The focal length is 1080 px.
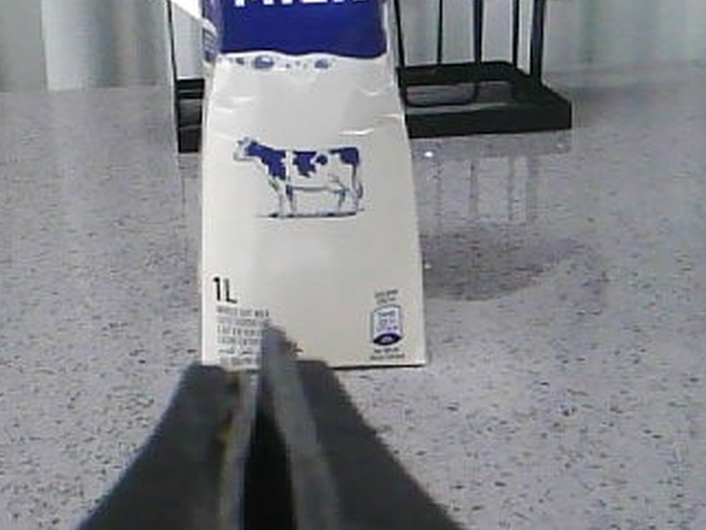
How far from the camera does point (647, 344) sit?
1.243 feet

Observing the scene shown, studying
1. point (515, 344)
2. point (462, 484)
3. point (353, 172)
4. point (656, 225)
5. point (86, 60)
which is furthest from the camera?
point (86, 60)

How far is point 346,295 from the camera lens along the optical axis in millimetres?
344

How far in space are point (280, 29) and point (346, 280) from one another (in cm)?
8.4

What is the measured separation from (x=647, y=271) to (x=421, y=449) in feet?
0.530

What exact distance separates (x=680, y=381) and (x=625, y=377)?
16 millimetres

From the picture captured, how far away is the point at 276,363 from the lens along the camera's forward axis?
121 millimetres

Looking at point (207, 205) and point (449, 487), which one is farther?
point (207, 205)

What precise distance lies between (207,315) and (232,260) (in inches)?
0.95

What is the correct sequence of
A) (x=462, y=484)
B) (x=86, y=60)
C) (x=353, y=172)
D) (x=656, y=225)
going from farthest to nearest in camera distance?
1. (x=86, y=60)
2. (x=656, y=225)
3. (x=353, y=172)
4. (x=462, y=484)

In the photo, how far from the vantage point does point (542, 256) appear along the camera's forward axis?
1.487 ft

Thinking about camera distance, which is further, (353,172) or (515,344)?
(515,344)

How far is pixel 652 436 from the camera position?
324 mm

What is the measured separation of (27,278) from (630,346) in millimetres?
236

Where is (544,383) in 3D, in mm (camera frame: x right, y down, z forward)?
(60, 37, 353)

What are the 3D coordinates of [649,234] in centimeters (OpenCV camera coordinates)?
(12.6, -1.4, 47.5)

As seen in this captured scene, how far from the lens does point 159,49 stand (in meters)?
0.774

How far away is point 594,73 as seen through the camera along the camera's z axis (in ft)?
2.525

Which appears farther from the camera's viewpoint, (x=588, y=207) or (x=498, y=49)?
(x=498, y=49)

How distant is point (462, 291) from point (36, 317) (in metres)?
0.163

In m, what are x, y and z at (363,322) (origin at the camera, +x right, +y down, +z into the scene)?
(0.003, 0.018, 0.351)

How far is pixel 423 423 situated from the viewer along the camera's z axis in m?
0.331

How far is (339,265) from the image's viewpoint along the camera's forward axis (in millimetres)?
338
